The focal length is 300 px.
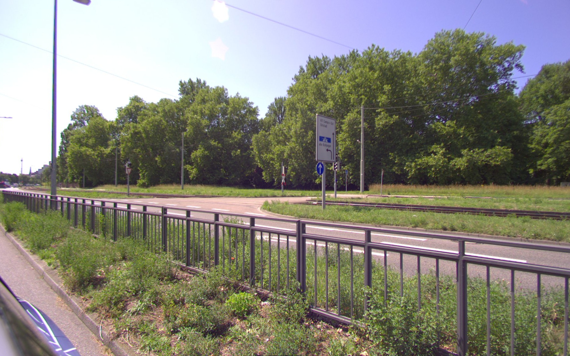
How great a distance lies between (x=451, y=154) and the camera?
128ft

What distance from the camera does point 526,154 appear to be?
39369 mm

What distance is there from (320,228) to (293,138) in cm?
3902

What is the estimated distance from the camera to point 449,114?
135ft

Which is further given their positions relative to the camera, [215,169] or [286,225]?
[215,169]

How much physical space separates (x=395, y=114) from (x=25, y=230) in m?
43.1

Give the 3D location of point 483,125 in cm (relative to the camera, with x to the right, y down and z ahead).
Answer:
(2691, -667, 3936)

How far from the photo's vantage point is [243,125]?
69.2 m

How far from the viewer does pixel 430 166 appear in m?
37.3

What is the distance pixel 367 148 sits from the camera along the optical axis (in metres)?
41.4

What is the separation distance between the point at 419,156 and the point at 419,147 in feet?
8.66

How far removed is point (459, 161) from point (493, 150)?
3.93 m

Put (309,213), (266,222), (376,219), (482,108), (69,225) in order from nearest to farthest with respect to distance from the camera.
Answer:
(69,225), (376,219), (266,222), (309,213), (482,108)

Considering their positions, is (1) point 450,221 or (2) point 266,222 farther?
(2) point 266,222

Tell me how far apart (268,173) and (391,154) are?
2378 cm

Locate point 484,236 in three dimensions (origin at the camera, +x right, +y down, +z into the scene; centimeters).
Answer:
(598, 170, 869)

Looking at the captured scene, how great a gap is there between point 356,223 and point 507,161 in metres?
34.8

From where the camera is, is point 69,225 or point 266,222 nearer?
point 69,225

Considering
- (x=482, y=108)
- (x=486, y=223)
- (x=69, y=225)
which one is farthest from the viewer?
(x=482, y=108)

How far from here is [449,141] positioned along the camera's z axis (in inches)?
1524

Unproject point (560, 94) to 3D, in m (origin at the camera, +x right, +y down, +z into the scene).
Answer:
(47.29, -13.55, 50.10)

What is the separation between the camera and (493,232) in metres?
8.68

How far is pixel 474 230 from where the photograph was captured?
29.6 feet
